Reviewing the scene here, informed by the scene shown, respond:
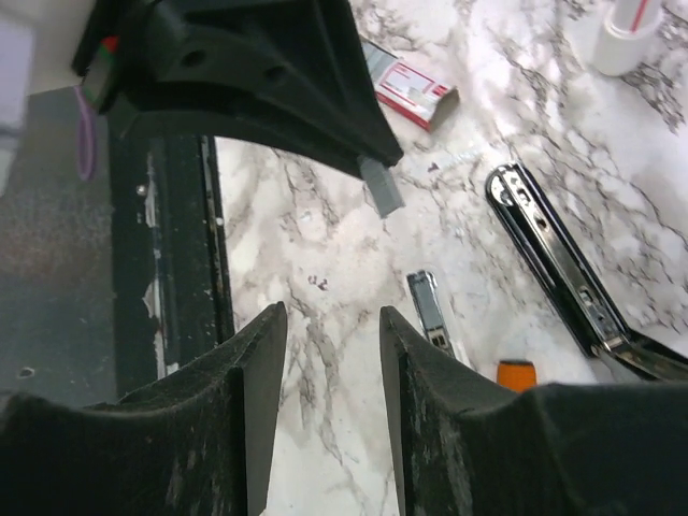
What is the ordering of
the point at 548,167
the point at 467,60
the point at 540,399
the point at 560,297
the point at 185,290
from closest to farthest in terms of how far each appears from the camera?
the point at 540,399, the point at 560,297, the point at 548,167, the point at 467,60, the point at 185,290

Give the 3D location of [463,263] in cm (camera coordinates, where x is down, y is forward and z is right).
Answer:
(0.2, 32.7, 9.0)

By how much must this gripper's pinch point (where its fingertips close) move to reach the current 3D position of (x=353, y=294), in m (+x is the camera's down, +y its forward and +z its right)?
(0.008, 0.204, 0.011)

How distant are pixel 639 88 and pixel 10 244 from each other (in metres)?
0.69

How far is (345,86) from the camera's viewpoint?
0.19m

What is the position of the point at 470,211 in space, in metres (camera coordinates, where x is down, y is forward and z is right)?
(-0.040, 0.334, 0.098)

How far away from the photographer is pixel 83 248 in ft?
1.58

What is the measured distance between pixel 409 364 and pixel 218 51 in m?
0.11

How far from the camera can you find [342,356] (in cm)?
34.5

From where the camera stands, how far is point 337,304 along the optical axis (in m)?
0.36

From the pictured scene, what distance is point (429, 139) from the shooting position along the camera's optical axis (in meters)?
0.36

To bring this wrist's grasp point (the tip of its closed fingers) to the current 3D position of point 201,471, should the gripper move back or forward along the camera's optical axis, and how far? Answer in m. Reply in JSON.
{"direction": "back", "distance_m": 0.083}

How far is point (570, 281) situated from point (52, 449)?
0.29 m

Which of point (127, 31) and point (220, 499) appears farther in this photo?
point (127, 31)

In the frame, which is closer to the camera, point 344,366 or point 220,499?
point 220,499

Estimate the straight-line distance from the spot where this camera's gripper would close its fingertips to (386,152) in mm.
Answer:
90

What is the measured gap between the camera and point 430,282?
1.012 ft

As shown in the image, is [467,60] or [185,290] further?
[185,290]

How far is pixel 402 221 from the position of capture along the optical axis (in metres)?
0.35

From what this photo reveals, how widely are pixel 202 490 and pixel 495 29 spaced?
0.41 metres

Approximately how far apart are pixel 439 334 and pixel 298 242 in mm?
155

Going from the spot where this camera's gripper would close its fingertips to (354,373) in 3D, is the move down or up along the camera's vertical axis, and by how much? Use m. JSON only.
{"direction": "down", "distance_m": 0.071}

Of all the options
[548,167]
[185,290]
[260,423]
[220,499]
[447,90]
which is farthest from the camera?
[185,290]

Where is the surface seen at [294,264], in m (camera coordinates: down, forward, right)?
(0.004, 0.380, -0.048)

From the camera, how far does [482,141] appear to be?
34.4 cm

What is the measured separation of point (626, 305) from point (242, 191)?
0.34 metres

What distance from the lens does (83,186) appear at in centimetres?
50.5
